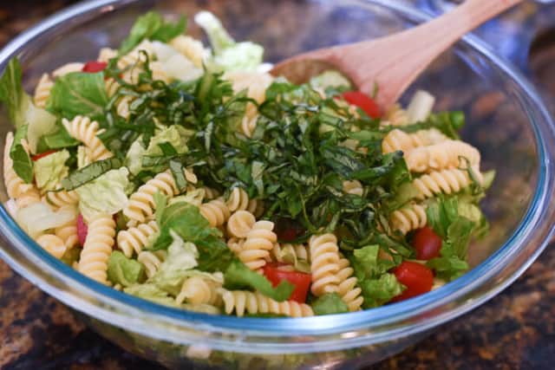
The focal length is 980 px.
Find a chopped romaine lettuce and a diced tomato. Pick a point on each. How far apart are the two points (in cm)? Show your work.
Chopped romaine lettuce: pixel (229, 46), depth ≈ 58.6 cm
Diced tomato: pixel (290, 277), depth ≈ 41.7 cm
Offset across the image ≈ 12.7 cm
Depth offset = 58.6 - 41.7 = 16.9 cm
Straight-line distance = √(offset across the image² + depth offset²) = √(12.7² + 16.9²) = 21.1 cm
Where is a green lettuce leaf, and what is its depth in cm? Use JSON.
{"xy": [255, 282], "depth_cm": 39.0}
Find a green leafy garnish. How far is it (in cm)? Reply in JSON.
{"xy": [152, 30], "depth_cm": 55.3}
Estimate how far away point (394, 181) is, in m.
0.457
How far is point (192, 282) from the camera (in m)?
0.396
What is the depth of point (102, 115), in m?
0.481
